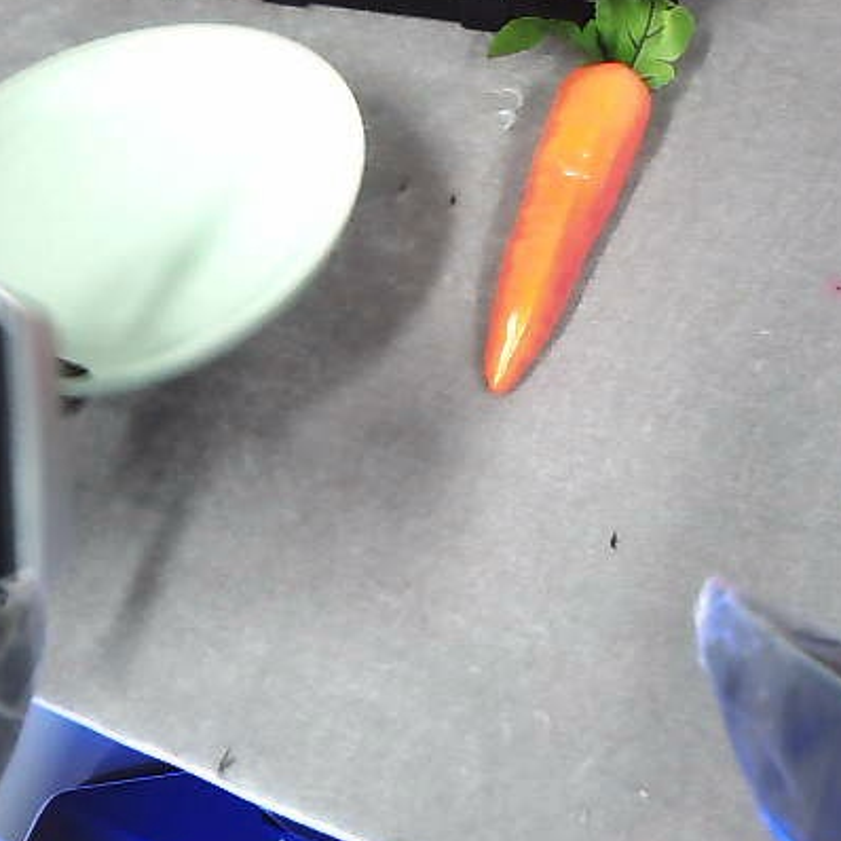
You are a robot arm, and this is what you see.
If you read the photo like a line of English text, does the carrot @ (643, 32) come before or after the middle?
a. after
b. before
a.
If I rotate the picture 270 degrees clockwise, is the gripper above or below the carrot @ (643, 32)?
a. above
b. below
b.
